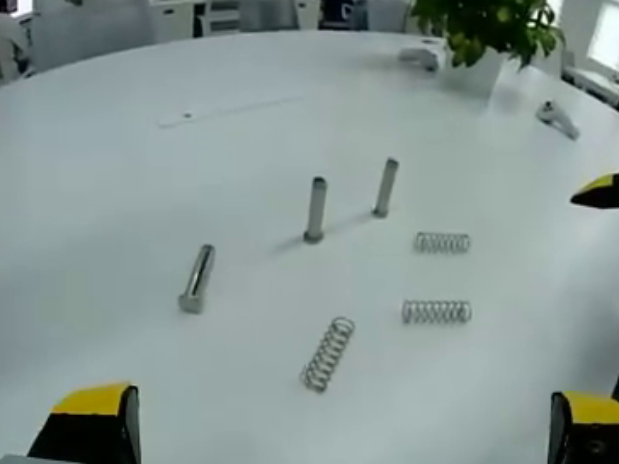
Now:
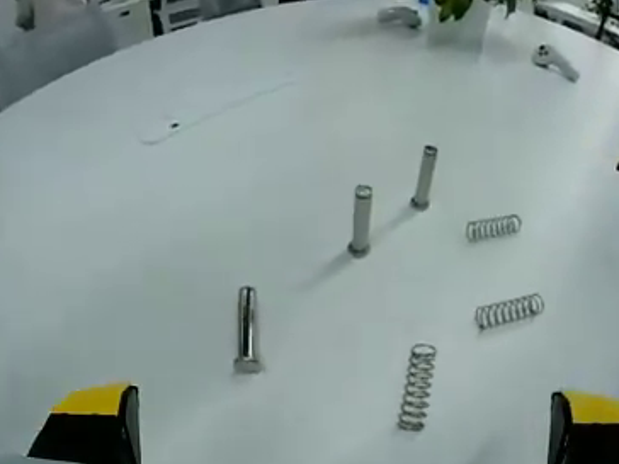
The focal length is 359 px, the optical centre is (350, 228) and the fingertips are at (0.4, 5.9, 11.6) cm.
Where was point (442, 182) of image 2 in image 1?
[408, 203]
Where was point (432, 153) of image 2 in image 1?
[394, 166]
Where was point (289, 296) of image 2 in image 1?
[241, 261]
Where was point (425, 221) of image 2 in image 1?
[380, 227]
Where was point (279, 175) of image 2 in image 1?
[264, 171]
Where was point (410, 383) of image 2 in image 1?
[322, 348]
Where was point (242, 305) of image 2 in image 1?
[200, 258]
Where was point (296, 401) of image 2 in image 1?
[222, 341]
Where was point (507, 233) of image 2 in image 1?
[455, 249]
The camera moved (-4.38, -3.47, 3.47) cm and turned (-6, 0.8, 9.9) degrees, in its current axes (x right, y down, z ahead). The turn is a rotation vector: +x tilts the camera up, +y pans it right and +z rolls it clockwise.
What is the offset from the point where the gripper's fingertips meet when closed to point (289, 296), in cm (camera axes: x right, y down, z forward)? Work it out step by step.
Same point in image 1: (241, 261)
Lens distortion: small
Corrected for the turn = (241, 261) rotated by (6, -0.8, -9.9) degrees = (240, 242)
Shift in y = 242 − 296 = -54 px
Pixels from centre = 242 − 228 = 14 px
Depth = (focal length × move down − pixels from centre × move ahead) / shift = (359 × (-3.47) − 14 × 3.47) / (-54) = (-1245.73 − 48.58) / (-54) = -1294.31 / (-54) = 24.0 cm
Right of the camera ≈ -4.2 cm
Down from the camera ≈ 4.7 cm
From the fingertips = (right, down, depth) − fingertips = (-4.2, 4.7, 24.0) − (0.4, 5.9, 11.6) = (-4.6, -1.2, 12.4) cm
Between the fingers? no
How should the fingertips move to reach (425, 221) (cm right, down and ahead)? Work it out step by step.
Same point in image 1: (380, 227)
Lens distortion: small
Corrected for the turn = (380, 227) rotated by (6, -0.8, -9.9) degrees = (371, 185)
Shift in x = 371 − 425 = -54 px
Pixels from centre = 371 − 350 = 21 px
Depth = (focal length × move right − pixels from centre × move ahead) / shift = (359 × (-4.38) − 21 × 3.47) / (-54) = (-1572.42 − 72.87) / (-54) = -1645.29 / (-54) = 30.5 cm
Right of the camera ≈ 6.5 cm
Down from the camera ≈ -0.5 cm
From the fingertips = (right, down, depth) − fingertips = (6.5, -0.5, 30.5) − (0.4, 5.9, 11.6) = (6.1, -6.4, 18.9) cm
Between the fingers? no
